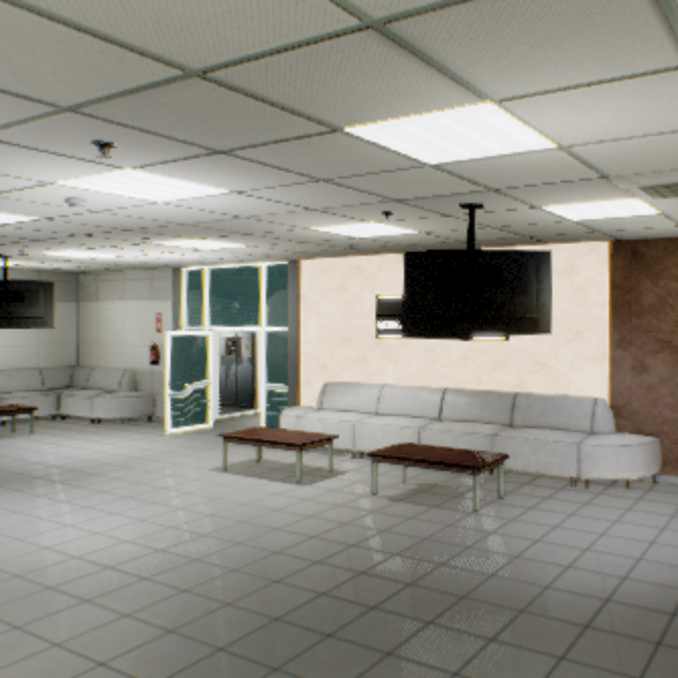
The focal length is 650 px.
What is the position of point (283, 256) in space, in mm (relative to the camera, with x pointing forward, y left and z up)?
(11690, 872, 1447)

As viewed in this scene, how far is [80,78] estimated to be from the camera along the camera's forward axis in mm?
3235

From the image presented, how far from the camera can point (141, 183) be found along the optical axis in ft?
18.6

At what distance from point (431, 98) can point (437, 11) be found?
924 mm

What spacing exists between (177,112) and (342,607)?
3640 mm

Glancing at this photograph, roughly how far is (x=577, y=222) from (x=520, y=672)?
4.80m

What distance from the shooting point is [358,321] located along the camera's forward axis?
37.4 feet

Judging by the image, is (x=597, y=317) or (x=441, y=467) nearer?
(x=441, y=467)

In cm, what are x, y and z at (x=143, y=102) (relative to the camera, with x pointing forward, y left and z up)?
(354, 96, 122)

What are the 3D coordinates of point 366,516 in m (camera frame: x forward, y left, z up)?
(7.33, -0.36, -1.97)

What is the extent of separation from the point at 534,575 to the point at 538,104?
13.0 feet

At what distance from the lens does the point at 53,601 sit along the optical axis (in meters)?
5.58

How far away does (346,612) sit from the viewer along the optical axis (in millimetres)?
4979

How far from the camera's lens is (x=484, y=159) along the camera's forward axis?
14.3ft

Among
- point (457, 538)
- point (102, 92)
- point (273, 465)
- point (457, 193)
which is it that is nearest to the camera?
point (102, 92)

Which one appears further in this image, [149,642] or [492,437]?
[492,437]

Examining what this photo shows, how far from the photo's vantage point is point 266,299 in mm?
12923

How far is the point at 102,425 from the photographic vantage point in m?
14.7

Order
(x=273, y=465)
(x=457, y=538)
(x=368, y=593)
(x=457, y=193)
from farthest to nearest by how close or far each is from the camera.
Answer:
(x=273, y=465) > (x=457, y=538) > (x=457, y=193) > (x=368, y=593)

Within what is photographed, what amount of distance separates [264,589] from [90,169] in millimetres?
3516

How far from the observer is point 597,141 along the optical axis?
12.4ft

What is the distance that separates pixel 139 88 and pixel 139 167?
70.8 inches

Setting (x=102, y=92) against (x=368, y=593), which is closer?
(x=102, y=92)
